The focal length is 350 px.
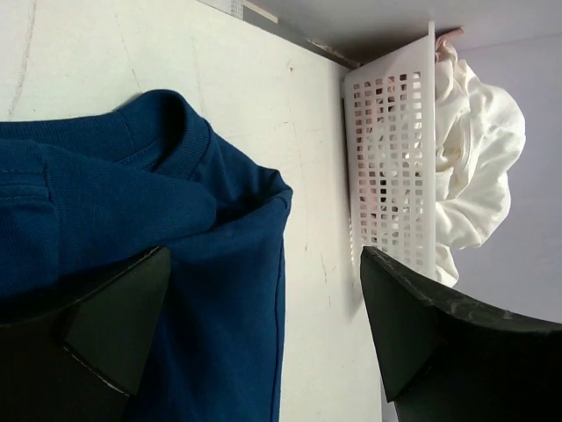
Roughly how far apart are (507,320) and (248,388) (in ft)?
0.480

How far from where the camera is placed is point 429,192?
383 mm

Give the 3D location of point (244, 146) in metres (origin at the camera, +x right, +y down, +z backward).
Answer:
(-0.018, -0.042, -0.214)

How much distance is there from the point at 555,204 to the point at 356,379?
16.08 inches

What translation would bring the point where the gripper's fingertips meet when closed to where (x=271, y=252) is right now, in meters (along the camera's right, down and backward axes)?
(0.004, 0.005, -0.046)

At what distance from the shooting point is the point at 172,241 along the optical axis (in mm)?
146

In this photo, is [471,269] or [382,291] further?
[471,269]

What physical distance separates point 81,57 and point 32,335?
9.4 cm

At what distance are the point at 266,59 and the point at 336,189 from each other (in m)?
0.193

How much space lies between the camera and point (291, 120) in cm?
27.7

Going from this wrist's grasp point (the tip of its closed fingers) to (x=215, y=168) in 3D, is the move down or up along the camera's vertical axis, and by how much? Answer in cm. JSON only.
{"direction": "up", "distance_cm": 4.0}

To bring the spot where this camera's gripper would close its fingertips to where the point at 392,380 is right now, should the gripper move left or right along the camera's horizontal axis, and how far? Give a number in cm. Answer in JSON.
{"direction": "right", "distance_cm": 4.2}

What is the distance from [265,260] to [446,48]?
38.8cm

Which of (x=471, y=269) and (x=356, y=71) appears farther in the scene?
(x=471, y=269)

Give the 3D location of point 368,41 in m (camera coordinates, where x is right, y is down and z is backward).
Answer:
(0.109, -0.199, -0.395)

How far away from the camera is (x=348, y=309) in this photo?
44.2 centimetres

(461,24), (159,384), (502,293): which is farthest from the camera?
(502,293)

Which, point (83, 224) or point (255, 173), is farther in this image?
point (255, 173)

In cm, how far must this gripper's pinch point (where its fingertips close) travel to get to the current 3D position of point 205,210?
3.5

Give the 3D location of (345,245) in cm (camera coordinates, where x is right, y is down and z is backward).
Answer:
(8.8, 3.9, -42.9)

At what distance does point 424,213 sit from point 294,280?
0.195 meters

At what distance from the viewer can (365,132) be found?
41.5cm

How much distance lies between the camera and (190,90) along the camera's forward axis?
0.552ft

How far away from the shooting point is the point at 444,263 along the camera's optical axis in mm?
542

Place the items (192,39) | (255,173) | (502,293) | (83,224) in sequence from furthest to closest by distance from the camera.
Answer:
(502,293), (255,173), (192,39), (83,224)

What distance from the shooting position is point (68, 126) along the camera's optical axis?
11.3 centimetres

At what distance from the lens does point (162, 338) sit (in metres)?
0.144
